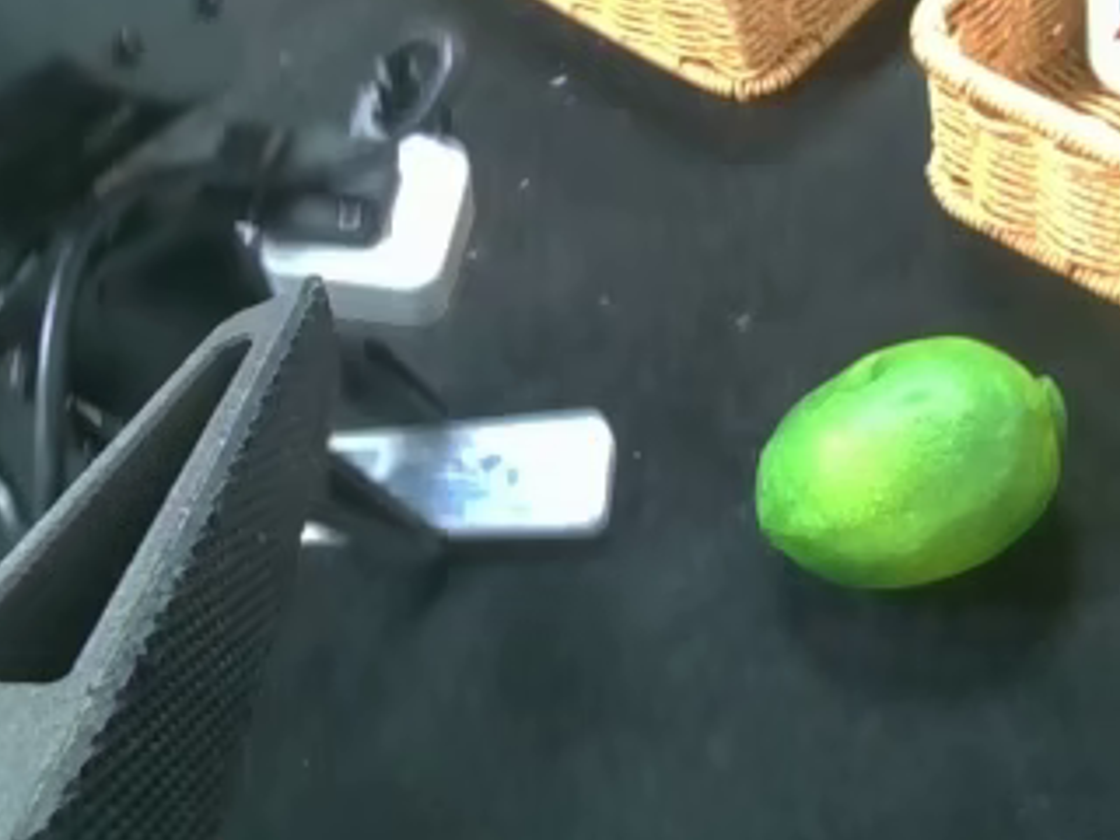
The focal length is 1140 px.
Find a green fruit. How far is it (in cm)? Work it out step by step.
Pixel: (908, 467)
Endpoints: (761, 462), (1058, 462)
Size in pixels = 1058 - 761 = 297 px
True size ≈ 7.7 cm
Distance = focal length * true size / size in pixels = 1140 * 7.7 / 297 = 29.6 cm
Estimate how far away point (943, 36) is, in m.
0.34
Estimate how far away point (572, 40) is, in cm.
49.5
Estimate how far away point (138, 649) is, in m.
0.08
